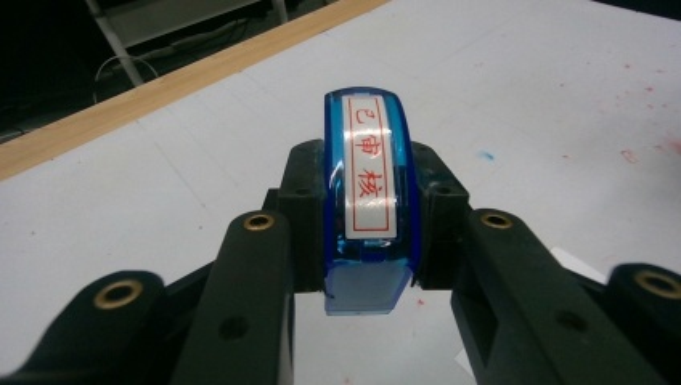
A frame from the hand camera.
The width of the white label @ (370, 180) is 1.2 centimeters.
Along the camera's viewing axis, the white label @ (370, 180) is 8.8 centimeters out.
